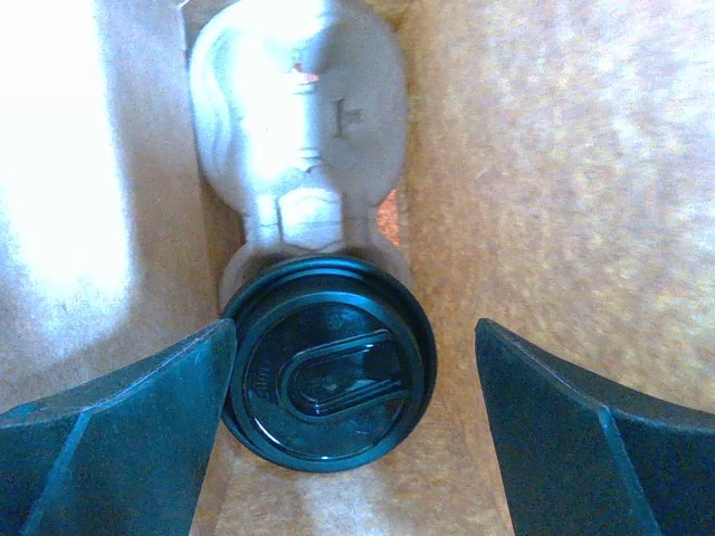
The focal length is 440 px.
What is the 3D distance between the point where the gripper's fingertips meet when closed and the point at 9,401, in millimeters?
95

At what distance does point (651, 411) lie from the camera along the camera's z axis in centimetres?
7.3

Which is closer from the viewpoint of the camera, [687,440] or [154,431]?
[687,440]

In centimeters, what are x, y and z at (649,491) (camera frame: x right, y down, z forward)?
(4.1, 3.1, 6.1)

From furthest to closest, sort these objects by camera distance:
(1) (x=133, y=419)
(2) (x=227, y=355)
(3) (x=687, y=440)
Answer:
(2) (x=227, y=355) → (1) (x=133, y=419) → (3) (x=687, y=440)

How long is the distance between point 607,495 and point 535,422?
28 mm

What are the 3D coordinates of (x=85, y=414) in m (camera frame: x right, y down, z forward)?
(-0.044, 0.023, 0.069)

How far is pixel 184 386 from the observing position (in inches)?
4.21

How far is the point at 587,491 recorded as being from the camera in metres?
0.08

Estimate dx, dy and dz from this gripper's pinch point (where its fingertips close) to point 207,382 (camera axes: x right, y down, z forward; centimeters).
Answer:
(-4.1, 1.1, -2.8)

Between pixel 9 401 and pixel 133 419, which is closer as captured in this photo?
pixel 133 419

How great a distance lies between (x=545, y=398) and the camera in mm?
93

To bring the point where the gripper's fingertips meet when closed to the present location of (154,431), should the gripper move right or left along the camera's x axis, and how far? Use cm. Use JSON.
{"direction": "left", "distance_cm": 4.1}

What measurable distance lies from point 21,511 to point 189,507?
5.8 centimetres

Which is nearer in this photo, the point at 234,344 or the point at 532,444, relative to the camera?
the point at 532,444

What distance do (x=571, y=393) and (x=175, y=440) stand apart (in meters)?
0.09

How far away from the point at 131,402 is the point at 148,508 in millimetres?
24

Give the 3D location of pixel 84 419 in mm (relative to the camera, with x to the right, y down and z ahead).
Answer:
(-43, 23, 69)

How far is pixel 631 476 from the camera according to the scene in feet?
0.21

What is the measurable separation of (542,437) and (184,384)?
84 millimetres

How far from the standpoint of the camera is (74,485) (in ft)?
0.22

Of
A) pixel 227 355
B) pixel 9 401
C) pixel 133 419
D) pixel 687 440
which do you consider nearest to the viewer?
pixel 687 440

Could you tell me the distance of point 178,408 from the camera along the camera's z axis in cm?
10.3

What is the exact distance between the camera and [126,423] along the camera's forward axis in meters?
0.08

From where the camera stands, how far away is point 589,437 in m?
0.08

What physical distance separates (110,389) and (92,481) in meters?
0.02
